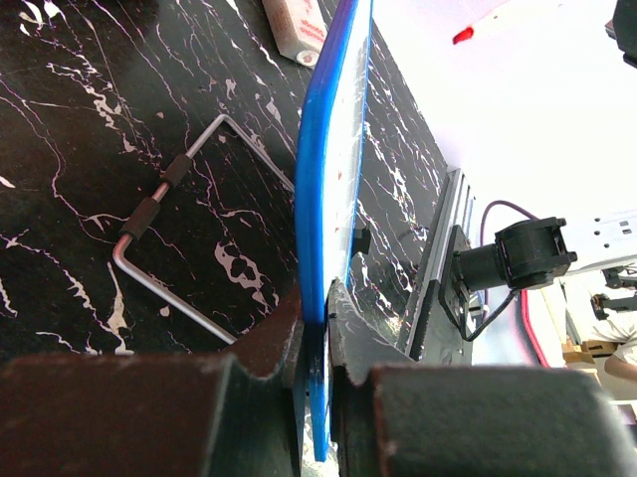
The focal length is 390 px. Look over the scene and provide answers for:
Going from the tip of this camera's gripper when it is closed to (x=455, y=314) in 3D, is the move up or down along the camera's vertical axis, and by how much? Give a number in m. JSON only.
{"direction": "down", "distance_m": 0.078}

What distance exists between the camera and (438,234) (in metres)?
0.58

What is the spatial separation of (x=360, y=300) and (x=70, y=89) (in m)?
0.27

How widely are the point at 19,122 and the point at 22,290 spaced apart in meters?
0.08

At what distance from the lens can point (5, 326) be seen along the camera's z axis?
0.506ft

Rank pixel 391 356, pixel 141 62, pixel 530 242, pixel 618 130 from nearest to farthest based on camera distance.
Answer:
pixel 391 356 < pixel 141 62 < pixel 530 242 < pixel 618 130

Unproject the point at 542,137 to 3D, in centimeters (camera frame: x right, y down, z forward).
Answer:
(43.0, -20.2, 74.1)

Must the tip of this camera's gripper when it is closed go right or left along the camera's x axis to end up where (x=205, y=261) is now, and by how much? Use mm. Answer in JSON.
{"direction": "left", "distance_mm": 69}

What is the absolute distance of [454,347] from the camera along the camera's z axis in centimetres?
50.0

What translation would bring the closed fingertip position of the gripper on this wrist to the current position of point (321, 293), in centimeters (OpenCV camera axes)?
(0.2, -0.6, -5.0)

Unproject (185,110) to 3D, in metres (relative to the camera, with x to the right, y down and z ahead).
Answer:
(-0.092, -0.090, 0.264)

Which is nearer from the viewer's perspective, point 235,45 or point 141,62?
point 141,62

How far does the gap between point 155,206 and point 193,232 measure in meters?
0.03

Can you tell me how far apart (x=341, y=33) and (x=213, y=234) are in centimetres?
17.6

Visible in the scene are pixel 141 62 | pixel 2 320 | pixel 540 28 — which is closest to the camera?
pixel 2 320

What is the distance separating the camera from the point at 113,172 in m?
0.21

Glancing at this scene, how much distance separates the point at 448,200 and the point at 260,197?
47.1 centimetres

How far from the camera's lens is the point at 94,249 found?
190mm

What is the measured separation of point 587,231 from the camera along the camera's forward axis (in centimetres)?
47.7

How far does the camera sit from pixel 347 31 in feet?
0.33

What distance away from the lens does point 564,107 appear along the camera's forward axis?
0.70 m

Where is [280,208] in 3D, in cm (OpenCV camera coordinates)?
(-3.2, -2.7, 31.4)

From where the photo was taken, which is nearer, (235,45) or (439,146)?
(235,45)

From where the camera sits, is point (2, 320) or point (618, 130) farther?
point (618, 130)

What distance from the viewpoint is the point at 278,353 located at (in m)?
0.09

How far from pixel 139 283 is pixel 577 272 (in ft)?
1.69

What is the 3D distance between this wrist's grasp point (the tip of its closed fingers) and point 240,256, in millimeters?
127
